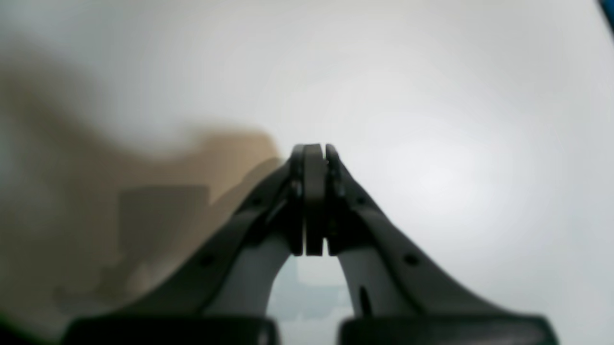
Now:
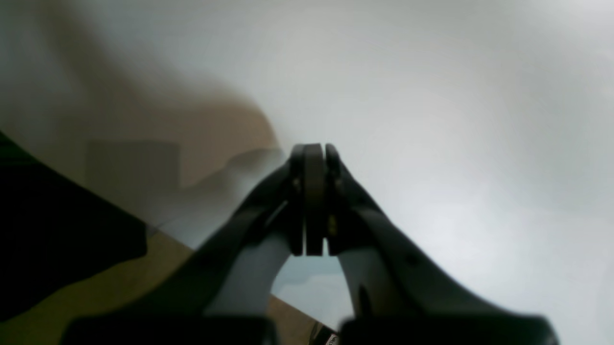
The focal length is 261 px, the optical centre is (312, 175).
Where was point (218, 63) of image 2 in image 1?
out of view
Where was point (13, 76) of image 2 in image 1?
out of view
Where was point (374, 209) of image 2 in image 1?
on the gripper
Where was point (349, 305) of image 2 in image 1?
hidden
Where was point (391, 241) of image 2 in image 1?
on the gripper
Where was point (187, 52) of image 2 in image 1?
out of view
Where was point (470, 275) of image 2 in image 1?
hidden
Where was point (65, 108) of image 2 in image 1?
out of view
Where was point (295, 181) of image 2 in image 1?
on the gripper
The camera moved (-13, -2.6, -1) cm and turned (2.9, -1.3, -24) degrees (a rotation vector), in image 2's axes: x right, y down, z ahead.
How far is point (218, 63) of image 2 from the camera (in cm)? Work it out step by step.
In image 1: out of view, so can't triangulate
Depth by eye ≈ 14.8 cm
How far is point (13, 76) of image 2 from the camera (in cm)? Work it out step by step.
In image 1: out of view, so can't triangulate
Depth by eye ≈ 14.9 cm
